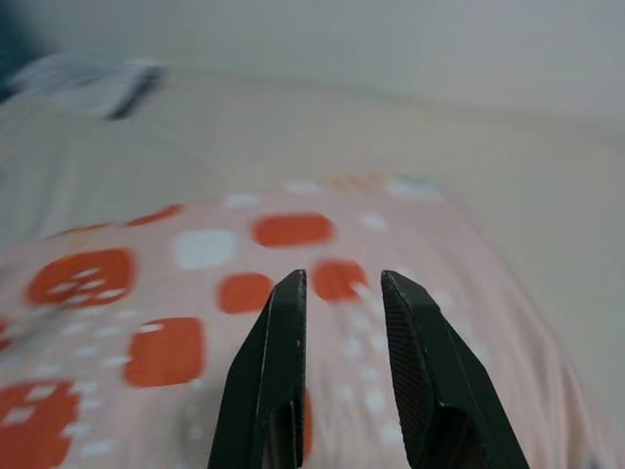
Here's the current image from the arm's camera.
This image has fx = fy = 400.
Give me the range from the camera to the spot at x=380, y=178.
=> Looks like 0.445 m.
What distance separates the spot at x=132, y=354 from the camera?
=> That's 0.272 m.
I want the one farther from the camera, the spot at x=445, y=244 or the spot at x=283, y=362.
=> That's the spot at x=445, y=244.
